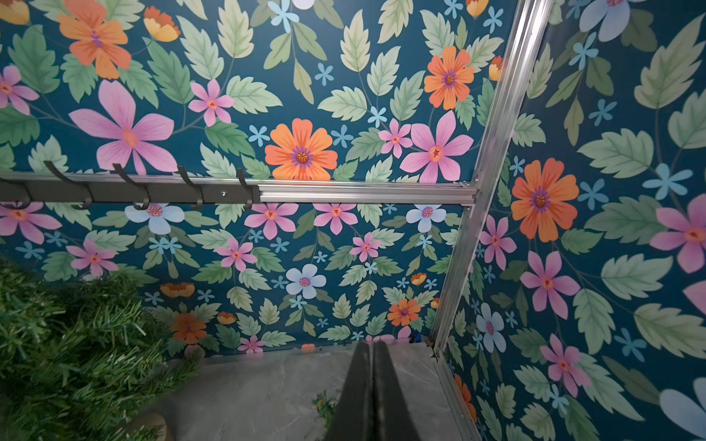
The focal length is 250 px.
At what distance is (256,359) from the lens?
58.4cm

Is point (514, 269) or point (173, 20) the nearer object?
point (173, 20)

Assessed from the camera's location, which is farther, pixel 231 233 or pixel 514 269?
pixel 231 233

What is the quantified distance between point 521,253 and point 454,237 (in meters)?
0.145

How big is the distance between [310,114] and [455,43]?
0.238 metres

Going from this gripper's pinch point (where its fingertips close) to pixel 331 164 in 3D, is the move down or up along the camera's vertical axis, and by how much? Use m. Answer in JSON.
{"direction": "up", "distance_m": 0.132}

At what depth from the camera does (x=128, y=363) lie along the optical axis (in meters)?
0.285

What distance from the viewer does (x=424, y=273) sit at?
57.2 cm

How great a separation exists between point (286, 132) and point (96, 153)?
28.3 cm

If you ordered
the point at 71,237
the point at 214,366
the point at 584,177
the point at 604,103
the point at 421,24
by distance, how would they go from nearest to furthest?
the point at 604,103 < the point at 584,177 < the point at 421,24 < the point at 71,237 < the point at 214,366

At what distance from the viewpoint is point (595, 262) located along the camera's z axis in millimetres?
302

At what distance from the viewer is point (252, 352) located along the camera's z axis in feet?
1.964

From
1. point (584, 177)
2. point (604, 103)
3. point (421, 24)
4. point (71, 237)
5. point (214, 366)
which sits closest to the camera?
point (604, 103)

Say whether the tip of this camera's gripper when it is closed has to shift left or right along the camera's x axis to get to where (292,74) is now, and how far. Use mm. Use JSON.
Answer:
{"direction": "left", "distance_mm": 105}

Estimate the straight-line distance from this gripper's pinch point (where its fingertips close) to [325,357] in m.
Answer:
0.567

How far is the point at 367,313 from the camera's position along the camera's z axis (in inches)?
23.69

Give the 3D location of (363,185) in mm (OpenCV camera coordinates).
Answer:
(-2, -50, 438)

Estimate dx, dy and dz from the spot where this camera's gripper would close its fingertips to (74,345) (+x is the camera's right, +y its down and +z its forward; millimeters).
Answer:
(-307, 78, 166)

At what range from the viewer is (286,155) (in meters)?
0.410

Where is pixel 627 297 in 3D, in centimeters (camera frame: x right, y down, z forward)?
(28.9, 8.6, 27.1)

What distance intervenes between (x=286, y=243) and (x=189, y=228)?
174 millimetres

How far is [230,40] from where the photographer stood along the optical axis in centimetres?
33.1

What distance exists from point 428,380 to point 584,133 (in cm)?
54.6

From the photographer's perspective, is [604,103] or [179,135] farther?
[179,135]

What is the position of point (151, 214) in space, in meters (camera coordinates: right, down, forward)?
(-0.375, -0.002, 0.433)

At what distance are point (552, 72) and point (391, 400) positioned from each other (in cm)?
44.6

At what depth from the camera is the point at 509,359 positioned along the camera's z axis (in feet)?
1.447
